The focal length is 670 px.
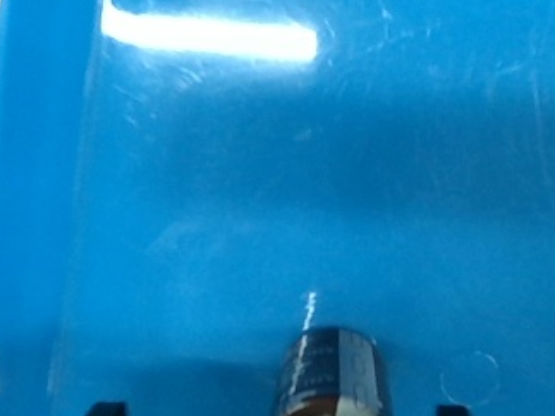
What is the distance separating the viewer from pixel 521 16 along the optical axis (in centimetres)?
16.2

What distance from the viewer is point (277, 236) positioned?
0.18 meters

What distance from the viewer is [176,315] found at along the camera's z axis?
184mm

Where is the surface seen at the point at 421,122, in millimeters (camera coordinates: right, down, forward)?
(37, -22, 169)

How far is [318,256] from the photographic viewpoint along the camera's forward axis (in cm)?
17.7

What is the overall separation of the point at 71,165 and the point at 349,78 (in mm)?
75

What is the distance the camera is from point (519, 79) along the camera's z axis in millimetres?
165

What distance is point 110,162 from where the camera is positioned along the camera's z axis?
0.583 ft

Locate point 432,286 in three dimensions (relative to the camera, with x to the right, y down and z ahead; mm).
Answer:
(42, 21, 176)

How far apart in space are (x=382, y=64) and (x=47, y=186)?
89mm

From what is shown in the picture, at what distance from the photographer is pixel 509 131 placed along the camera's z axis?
0.17 meters

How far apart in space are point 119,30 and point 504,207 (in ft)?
0.36

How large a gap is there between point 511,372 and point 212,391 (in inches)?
3.25

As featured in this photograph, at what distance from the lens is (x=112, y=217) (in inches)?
7.10

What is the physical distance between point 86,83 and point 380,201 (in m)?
0.08

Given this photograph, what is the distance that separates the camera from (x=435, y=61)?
0.17m

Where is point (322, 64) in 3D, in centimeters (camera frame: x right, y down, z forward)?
(1.2, -3.6, 16.8)

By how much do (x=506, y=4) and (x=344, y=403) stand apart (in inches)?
4.08
